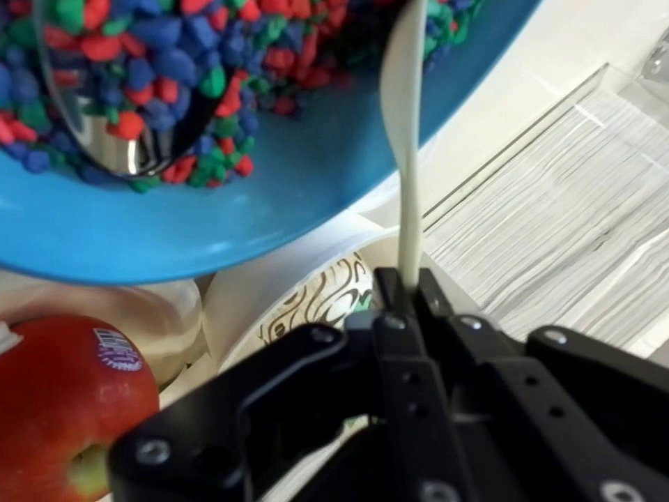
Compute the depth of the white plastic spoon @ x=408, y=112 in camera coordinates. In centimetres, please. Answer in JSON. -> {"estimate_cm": 14}
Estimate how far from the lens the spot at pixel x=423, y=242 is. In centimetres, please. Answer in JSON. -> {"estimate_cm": 46}
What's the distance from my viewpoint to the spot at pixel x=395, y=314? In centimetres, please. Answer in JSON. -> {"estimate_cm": 14}
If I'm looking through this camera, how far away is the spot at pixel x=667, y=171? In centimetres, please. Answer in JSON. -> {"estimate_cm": 45}
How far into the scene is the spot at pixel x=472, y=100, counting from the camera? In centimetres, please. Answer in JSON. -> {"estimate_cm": 34}
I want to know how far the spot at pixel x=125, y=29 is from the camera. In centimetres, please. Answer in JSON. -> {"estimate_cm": 10}
